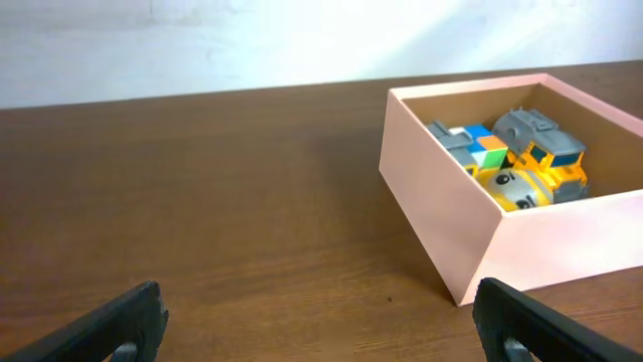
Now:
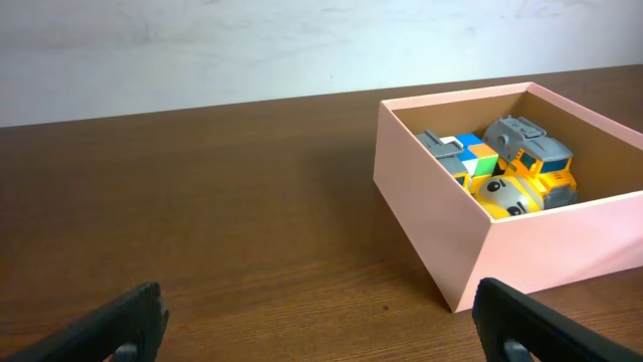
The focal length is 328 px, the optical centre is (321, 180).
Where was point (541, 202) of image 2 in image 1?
[550, 196]
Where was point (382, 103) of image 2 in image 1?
[391, 91]
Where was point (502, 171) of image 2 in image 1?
[511, 164]
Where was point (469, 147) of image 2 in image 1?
[478, 139]
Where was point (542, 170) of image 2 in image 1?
[552, 164]
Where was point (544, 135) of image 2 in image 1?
[555, 128]
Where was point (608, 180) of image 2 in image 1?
[621, 175]
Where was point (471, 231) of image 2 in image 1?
[481, 224]
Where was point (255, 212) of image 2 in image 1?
[258, 200]
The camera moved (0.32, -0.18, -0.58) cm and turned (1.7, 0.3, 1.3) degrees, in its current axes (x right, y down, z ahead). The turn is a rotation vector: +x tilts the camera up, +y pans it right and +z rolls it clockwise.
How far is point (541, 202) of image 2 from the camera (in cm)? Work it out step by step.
Match in image 1: (550, 196)
Lens distortion: small
Without the rotation = (550, 196) rotated by (-1.7, -0.3, -1.3) degrees = (548, 201)
Disparity in x = 548 − 541 = 7 px, too small to triangulate
Depth by eye ≈ 29.4 cm
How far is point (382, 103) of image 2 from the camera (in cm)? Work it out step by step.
Match in image 1: (391, 91)
Lens distortion: small
Without the rotation = (391, 91) rotated by (-1.7, -0.3, -1.3) degrees = (387, 100)
Disparity in x = 387 − 382 = 5 px, too small to triangulate
Depth by eye ≈ 34.0 cm
